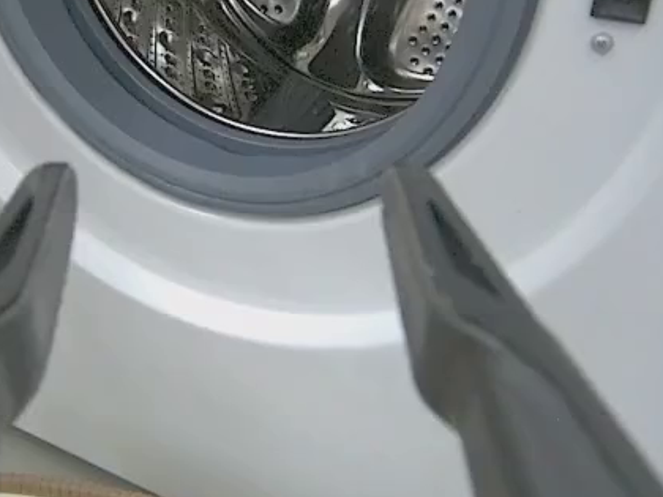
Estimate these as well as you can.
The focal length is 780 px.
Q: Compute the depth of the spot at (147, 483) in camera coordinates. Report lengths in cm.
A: approx. 64.0 cm
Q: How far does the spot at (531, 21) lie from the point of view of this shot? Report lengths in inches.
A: approx. 14.1 in
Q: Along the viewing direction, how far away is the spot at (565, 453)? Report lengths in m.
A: approx. 0.075 m
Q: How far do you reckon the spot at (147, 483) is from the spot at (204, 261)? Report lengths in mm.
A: approx. 235 mm
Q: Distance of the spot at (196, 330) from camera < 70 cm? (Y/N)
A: Y
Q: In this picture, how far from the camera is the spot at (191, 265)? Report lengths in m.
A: approx. 0.511 m
